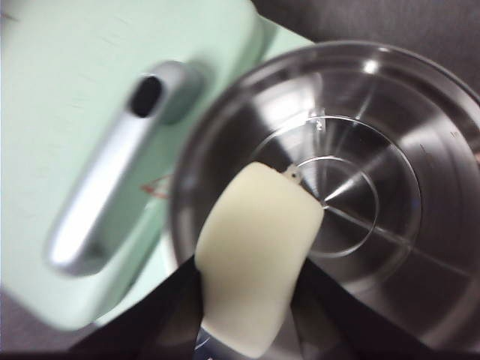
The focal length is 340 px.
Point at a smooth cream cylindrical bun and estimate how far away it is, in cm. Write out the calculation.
Pixel: (259, 232)
Edges: (217, 339), (281, 174)
Apparent span = sqrt((281 - 217)^2 + (339 - 174)^2) = 177 px
Actual span ≈ 5.5 cm
Distance = focal length * actual span / apparent span = 340 * 5.5 / 177 = 10.6 cm
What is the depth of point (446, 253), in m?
0.176
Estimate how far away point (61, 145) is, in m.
0.224
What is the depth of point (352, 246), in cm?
21.6
